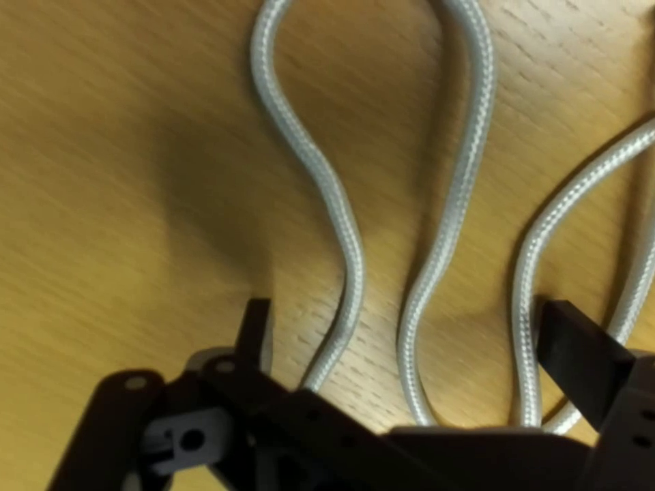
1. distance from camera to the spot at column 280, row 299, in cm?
16.4 cm
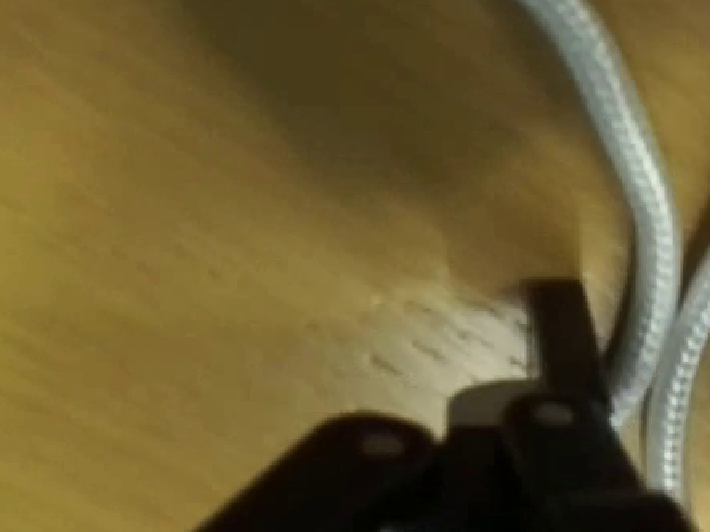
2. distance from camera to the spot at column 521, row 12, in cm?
15.0 cm
